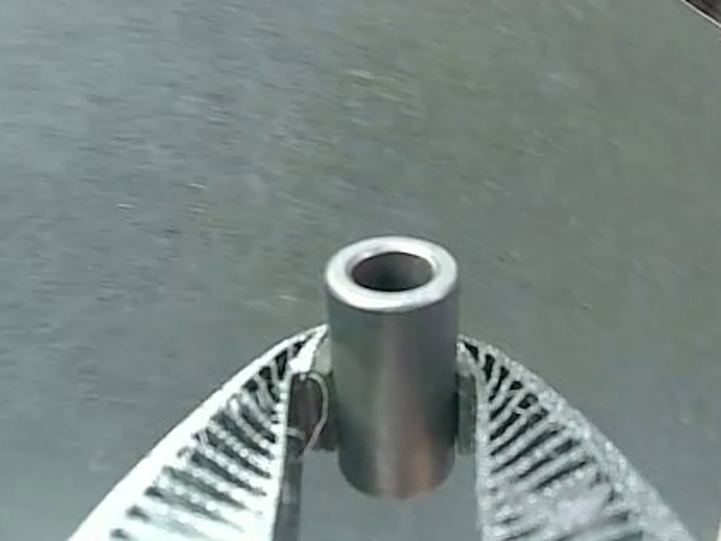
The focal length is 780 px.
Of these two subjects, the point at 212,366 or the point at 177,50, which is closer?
the point at 212,366

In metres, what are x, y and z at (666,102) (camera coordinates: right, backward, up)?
(0.135, -0.330, 0.074)

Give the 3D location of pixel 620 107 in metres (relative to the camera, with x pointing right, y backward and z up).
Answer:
(0.110, -0.319, 0.069)

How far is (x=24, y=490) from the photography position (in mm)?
188

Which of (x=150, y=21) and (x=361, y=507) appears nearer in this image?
(x=361, y=507)

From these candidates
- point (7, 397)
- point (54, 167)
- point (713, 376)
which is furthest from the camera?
point (713, 376)

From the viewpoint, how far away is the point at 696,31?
0.363m

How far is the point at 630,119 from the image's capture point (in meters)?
0.317

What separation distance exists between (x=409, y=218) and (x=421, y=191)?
13mm

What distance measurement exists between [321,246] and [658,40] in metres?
0.213

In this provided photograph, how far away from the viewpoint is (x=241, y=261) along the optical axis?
0.228m

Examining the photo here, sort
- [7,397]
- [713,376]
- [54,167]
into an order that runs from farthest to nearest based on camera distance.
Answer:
[713,376] → [54,167] → [7,397]

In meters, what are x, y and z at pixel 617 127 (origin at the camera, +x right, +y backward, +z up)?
(0.106, -0.312, 0.059)

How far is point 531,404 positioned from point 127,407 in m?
0.121

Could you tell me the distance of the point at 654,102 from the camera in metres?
0.327

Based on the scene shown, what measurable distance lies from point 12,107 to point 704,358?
0.773ft

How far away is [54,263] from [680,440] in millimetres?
194

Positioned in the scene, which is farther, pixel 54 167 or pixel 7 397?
pixel 54 167

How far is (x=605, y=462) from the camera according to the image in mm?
99

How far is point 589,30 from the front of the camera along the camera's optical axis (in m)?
0.340

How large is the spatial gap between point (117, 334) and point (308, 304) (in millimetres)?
52

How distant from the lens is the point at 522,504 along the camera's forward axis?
0.311 ft

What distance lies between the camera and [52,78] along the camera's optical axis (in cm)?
24.1
